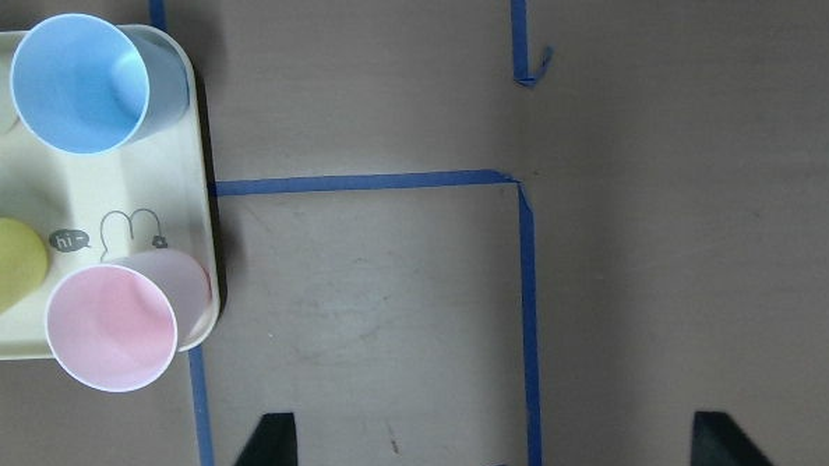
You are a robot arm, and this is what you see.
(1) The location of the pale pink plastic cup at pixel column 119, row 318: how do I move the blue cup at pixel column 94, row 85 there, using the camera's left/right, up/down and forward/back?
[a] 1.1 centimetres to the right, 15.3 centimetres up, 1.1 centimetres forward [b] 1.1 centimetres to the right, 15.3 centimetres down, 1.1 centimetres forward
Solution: b
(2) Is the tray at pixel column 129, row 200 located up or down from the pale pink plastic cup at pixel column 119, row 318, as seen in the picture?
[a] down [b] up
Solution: b
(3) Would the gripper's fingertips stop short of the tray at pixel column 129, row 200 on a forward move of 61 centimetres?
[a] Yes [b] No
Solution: b
